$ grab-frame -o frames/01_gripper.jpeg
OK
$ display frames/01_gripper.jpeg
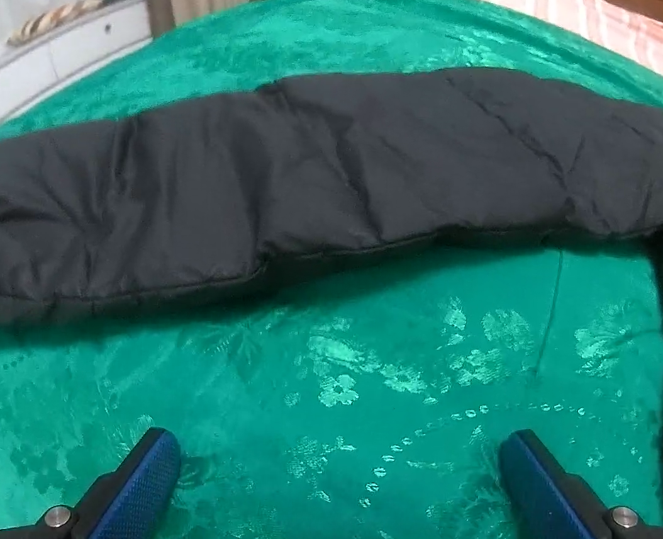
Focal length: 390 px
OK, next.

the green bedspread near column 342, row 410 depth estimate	105 millimetres
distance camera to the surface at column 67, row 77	1257 millimetres
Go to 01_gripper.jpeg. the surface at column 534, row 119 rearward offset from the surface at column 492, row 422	81 millimetres
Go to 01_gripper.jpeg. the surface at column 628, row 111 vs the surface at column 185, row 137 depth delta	37 millimetres
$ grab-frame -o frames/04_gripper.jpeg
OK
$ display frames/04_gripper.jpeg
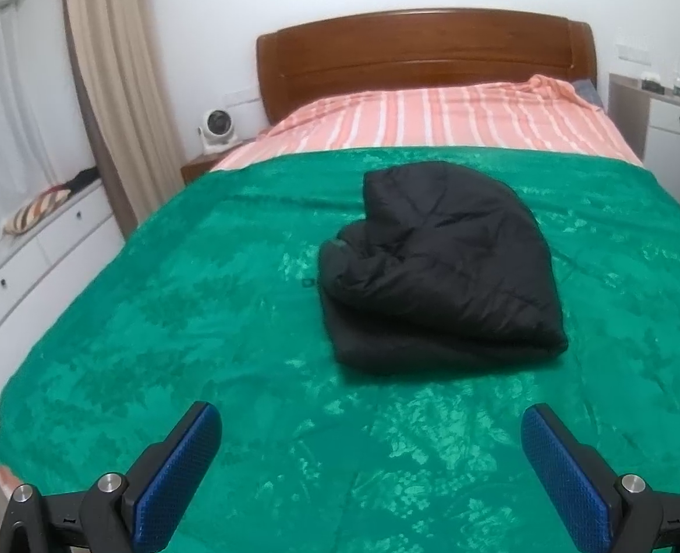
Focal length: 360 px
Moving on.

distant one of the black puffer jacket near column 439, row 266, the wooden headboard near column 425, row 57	The wooden headboard
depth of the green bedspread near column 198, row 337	537 millimetres
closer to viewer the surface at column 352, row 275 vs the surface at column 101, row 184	The surface at column 352, row 275
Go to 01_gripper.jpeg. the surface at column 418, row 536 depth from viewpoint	79 millimetres
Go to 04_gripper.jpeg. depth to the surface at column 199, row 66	1795 millimetres
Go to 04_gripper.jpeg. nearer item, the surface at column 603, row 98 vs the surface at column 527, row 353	The surface at column 527, row 353
